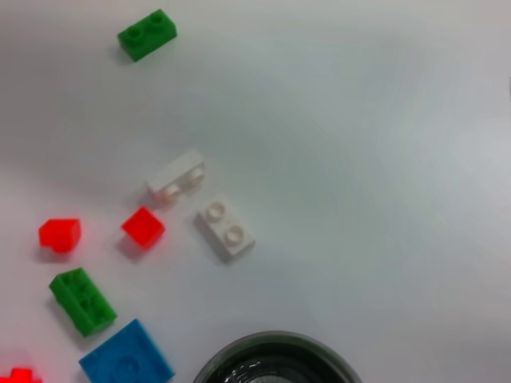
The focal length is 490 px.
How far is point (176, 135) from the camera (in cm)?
27.4
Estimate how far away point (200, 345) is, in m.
0.238
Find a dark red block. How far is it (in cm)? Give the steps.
Location: (144, 229)
Endpoints: (132, 215), (156, 240)
Span in the image = √((156 − 132)² + (240 − 215)²) = 35 px
Real span ≈ 1.7 cm
Distance = focal length × real span ÷ span in the image = 490 × 1.7 ÷ 35 = 23.8 cm
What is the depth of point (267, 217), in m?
0.259
